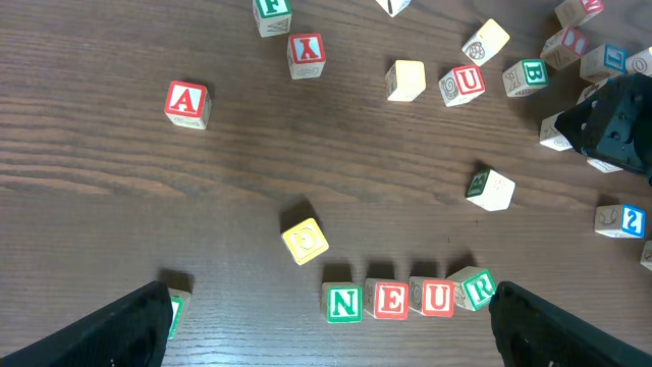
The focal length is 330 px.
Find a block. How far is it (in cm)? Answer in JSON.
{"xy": [188, 103], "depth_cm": 27.7}
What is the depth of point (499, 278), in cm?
34.0
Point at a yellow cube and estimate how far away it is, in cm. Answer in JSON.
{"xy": [304, 239], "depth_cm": 27.9}
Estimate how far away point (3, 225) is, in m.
0.265
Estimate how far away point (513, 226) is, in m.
0.353
